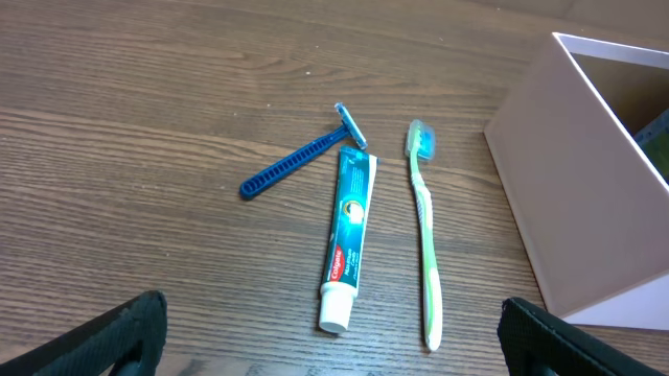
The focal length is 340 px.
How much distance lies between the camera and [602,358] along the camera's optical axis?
0.062 metres

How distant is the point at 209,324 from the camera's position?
0.189m

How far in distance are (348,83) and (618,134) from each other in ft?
0.746

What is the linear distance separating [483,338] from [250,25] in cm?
37.8

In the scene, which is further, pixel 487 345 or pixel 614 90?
pixel 614 90

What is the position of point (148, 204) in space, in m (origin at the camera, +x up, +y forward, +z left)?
(-0.009, 0.227, 0.127)

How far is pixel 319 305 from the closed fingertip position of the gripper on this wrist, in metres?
0.116

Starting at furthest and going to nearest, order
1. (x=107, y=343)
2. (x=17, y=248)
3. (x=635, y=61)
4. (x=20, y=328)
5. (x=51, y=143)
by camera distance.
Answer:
(x=635, y=61) → (x=51, y=143) → (x=17, y=248) → (x=20, y=328) → (x=107, y=343)

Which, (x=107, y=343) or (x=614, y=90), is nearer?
(x=107, y=343)

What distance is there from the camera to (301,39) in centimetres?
38.2

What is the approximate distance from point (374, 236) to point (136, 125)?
0.672 feet

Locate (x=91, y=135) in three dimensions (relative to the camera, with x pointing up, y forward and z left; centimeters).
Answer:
(4.1, 25.4, 18.5)

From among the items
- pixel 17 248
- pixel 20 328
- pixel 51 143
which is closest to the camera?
pixel 20 328

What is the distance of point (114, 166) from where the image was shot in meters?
0.240

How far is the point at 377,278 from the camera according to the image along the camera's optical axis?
22.2cm

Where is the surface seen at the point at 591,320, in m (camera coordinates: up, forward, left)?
(-0.084, 0.217, -0.164)

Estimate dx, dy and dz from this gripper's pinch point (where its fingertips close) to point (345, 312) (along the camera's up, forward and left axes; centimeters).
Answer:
(-3.5, 9.4, -0.6)

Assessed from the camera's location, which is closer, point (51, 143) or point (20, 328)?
point (20, 328)

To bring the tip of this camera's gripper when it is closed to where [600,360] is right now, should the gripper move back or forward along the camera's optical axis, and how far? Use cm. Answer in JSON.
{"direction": "back", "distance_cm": 3.4}

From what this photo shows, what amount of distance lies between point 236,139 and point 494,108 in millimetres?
269

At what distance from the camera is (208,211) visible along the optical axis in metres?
0.231

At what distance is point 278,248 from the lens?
224mm

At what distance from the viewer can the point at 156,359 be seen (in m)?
0.091

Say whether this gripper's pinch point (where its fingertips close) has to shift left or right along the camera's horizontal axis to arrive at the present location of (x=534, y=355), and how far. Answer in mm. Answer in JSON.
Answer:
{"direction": "right", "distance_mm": 48}

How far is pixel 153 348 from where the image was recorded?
0.291 ft

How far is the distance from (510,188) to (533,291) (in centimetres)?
8.8

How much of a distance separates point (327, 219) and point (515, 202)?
0.155 m
